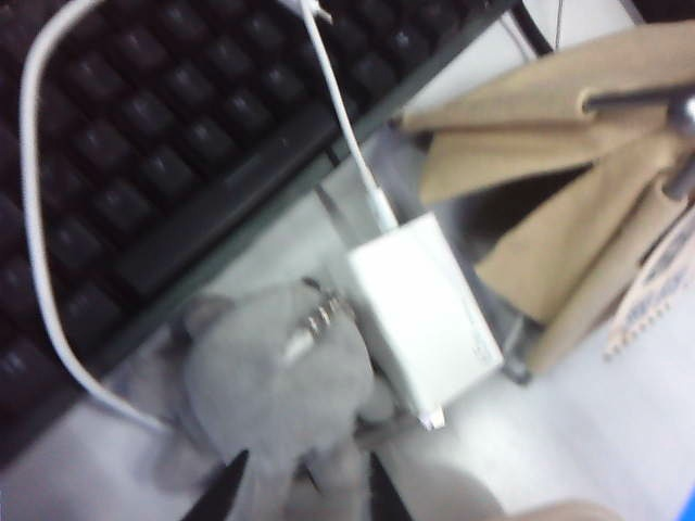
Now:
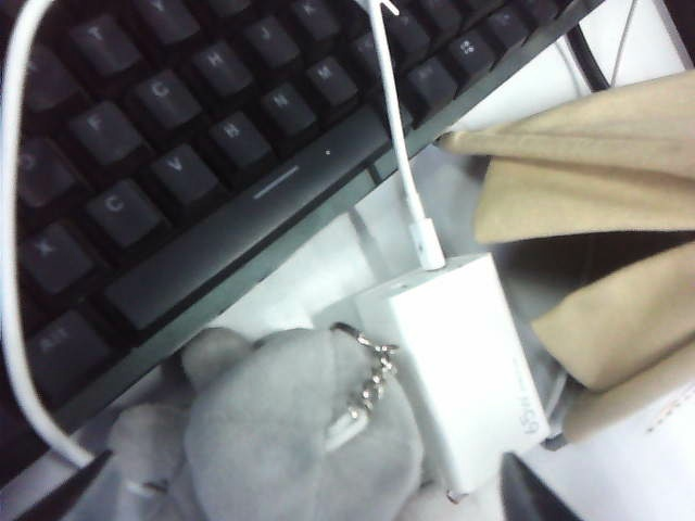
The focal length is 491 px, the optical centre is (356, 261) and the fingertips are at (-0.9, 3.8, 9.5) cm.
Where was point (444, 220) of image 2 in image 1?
[406, 193]
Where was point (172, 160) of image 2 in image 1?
[155, 159]
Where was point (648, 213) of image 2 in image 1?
[543, 157]
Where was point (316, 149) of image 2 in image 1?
[274, 139]
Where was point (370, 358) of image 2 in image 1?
[321, 297]
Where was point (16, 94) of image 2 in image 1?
[33, 120]
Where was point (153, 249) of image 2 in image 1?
[148, 232]
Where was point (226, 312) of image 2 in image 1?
[217, 281]
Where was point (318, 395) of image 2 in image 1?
[276, 325]
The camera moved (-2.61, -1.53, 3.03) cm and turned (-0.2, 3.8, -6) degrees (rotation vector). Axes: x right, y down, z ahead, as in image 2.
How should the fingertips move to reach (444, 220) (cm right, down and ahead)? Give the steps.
Same point in image 1: (406, 193)
Lens distortion: small
Corrected for the turn = (406, 193) rotated by (0.2, -3.8, 6) degrees = (380, 195)
Shift in x = 380 - 444 = -64 px
Pixels from centre = 380 - 356 = 24 px
Depth = (focal length * move right - pixels from centre * move ahead) / shift = (491 * (-2.61) - 24 * 3.03) / (-64) = (-1281.51 - 72.72) / (-64) = -1354.23 / (-64) = 21.2 cm
Right of the camera = (x - centre x) * depth / focal length = (444 - 356) * 21.2 / 491 = 3.8 cm
Down from the camera = (y - centre y) * depth / focal length = (220 - 261) * 21.2 / 491 = -1.8 cm
From the fingertips = (right, down, depth) - fingertips = (3.8, -1.8, 21.2) - (-0.9, 3.8, 9.5) = (4.7, -5.6, 11.7) cm
Is that point where the fingertips would close? no
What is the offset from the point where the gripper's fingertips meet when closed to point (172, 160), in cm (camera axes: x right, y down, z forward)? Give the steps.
Same point in image 1: (155, 159)
Lens distortion: small
Corrected for the turn = (155, 159) rotated by (0.2, -3.8, 6) degrees = (128, 131)
Shift in x = 128 - 172 = -44 px
Pixels from centre = 128 - 356 = -228 px
Depth = (focal length * move right - pixels from centre * move ahead) / shift = (491 * (-2.61) - (-228) * 3.03) / (-44) = (-1281.51 - (-690.84)) / (-44) = -590.67 / (-44) = 13.4 cm
Right of the camera = (x - centre x) * depth / focal length = (172 - 356) * 13.4 / 491 = -5.0 cm
Down from the camera = (y - centre y) * depth / focal length = (160 - 261) * 13.4 / 491 = -2.8 cm
From the fingertips = (right, down, depth) - fingertips = (-5.0, -2.8, 13.4) - (-0.9, 3.8, 9.5) = (-4.1, -6.6, 3.9) cm
Is that point where the fingertips would close? no
